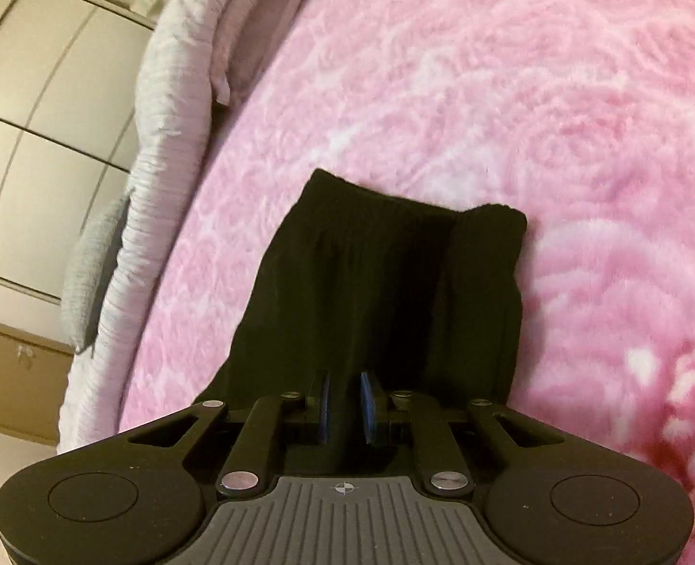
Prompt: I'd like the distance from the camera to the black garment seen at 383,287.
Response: 16.5 centimetres

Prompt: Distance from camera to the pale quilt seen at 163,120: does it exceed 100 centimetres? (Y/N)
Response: N

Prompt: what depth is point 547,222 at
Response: 16.1 centimetres

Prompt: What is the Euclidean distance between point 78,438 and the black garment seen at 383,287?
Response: 95.1 centimetres

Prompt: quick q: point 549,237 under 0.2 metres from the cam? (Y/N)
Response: Y

